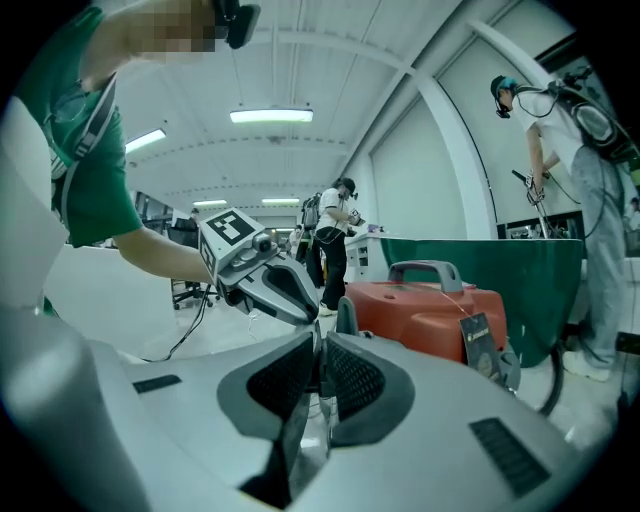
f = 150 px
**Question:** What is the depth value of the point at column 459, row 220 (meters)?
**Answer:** 1.112 m

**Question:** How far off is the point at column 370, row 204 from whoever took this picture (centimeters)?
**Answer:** 247.6 cm

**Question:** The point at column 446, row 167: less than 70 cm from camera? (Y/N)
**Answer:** N

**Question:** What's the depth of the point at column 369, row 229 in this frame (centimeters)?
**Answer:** 219.4 cm

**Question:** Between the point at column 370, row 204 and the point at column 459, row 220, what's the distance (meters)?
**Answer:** 1.547 m

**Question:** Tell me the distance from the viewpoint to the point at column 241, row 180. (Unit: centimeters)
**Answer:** 379.5 cm

